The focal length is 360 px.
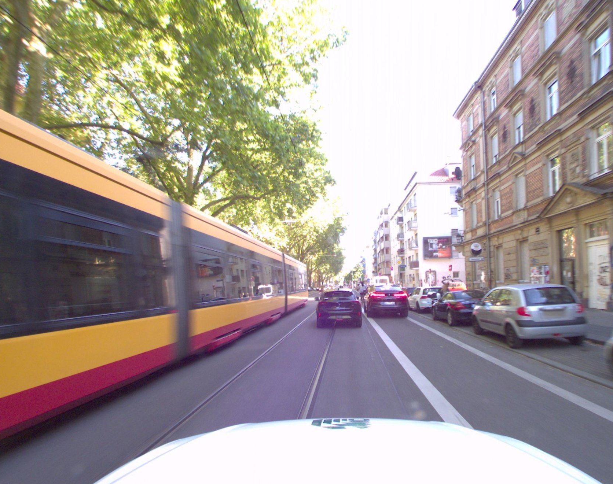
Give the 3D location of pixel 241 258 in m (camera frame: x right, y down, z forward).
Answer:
(-1.85, 0.51, 10.62)

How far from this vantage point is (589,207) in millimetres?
14094

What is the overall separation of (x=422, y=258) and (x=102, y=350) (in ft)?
144

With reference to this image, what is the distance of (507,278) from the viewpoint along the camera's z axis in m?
21.1

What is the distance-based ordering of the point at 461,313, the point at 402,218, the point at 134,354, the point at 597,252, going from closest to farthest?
the point at 134,354 < the point at 461,313 < the point at 597,252 < the point at 402,218

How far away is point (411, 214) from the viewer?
5145 cm

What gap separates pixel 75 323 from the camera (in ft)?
13.4

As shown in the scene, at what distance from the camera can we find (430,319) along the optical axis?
15463mm

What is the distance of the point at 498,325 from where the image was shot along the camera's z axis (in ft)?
28.4

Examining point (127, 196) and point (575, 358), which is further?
point (575, 358)

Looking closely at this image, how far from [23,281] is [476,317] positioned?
1084 centimetres

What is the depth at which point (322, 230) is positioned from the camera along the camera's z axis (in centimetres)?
4782

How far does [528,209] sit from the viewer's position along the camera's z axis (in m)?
18.8

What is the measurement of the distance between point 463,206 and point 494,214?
5.85 meters

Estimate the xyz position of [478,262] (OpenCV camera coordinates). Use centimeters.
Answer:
(1333, 163, 2638)

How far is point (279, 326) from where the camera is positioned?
14.1 m

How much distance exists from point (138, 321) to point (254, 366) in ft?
8.32

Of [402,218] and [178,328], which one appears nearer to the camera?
[178,328]

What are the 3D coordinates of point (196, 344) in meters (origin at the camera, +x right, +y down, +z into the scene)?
(-2.22, 2.10, 7.31)

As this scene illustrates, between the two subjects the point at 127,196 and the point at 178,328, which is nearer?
the point at 127,196

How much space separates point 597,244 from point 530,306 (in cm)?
941

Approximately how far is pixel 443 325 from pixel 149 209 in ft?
36.5

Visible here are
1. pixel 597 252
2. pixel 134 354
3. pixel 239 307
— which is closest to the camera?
pixel 134 354
